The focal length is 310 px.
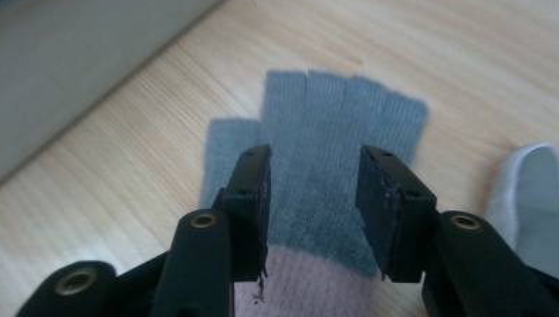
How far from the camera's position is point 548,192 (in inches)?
5.03

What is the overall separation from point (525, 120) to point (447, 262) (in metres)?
0.157

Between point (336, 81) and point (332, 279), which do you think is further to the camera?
point (336, 81)

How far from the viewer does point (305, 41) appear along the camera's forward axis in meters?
0.205

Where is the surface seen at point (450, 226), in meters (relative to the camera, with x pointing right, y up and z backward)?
(0.038, -0.015, -0.067)

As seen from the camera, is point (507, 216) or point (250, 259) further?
point (507, 216)

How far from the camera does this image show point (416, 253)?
0.075 metres

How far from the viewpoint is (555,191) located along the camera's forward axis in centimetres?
12.7

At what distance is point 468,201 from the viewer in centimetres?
15.2

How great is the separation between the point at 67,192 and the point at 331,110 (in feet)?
0.497

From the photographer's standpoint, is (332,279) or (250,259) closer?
(250,259)

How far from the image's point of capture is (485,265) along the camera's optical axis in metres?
0.055

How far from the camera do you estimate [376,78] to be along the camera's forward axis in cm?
18.8

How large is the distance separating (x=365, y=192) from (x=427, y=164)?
8.2 centimetres

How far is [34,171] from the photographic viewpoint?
177 mm

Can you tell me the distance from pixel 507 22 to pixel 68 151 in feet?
0.947

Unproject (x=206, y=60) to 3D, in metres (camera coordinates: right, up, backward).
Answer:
(-0.048, 0.065, -0.203)

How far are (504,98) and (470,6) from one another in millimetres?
78

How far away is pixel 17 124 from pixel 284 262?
152mm

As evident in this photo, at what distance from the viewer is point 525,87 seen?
7.02 inches

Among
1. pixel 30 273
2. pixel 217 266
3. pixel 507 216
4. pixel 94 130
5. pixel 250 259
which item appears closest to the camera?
pixel 217 266

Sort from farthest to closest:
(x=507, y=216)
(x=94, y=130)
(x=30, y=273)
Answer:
1. (x=94, y=130)
2. (x=30, y=273)
3. (x=507, y=216)

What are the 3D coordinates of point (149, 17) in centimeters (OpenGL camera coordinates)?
(-7.7, 8.4, -18.3)
